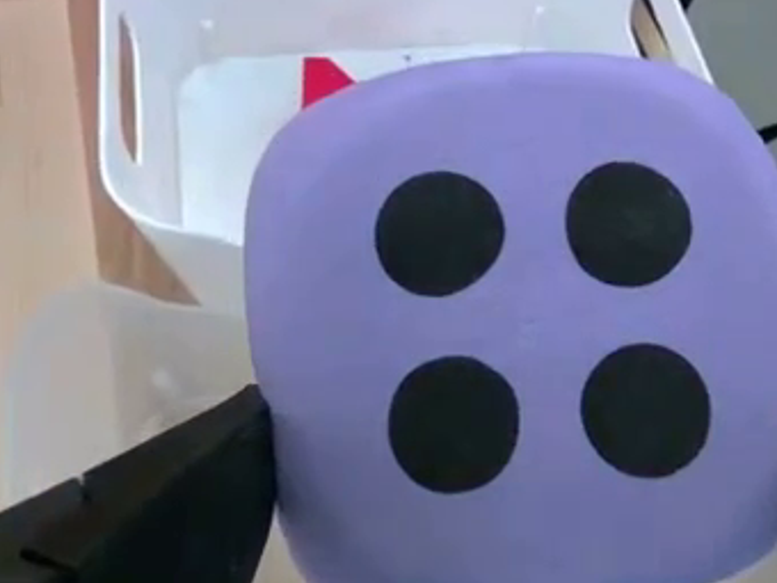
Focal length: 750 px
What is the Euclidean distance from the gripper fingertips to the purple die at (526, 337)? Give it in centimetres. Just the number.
1.7
